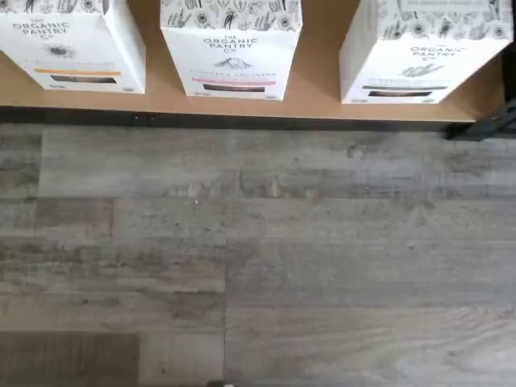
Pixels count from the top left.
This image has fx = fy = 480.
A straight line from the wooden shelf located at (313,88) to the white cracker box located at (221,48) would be 18.3 cm long.
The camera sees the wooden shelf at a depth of 60.6 cm.
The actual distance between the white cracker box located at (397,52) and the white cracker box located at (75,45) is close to 30.6 cm.
